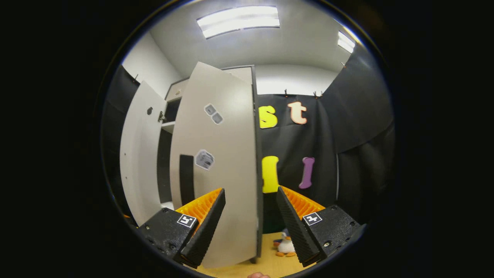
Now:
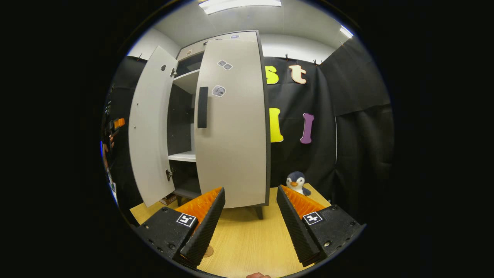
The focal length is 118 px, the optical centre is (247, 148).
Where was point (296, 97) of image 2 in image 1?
[296, 140]
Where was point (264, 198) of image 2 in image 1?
[255, 251]
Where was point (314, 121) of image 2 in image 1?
[315, 163]
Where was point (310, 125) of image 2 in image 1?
[310, 169]
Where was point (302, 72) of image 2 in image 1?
[302, 110]
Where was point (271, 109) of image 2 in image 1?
[267, 158]
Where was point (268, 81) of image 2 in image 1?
[266, 124]
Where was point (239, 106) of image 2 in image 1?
[225, 180]
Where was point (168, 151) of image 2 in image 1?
[160, 199]
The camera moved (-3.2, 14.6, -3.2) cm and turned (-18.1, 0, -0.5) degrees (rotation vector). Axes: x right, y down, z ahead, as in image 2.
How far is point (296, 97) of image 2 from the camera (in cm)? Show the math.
Same point in image 1: (296, 140)
Lens distortion: too large to triangulate
Depth by eye: about 76.2 cm
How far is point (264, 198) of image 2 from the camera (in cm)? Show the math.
Same point in image 1: (255, 251)
Lens distortion: too large to triangulate
Depth by eye: about 36.6 cm
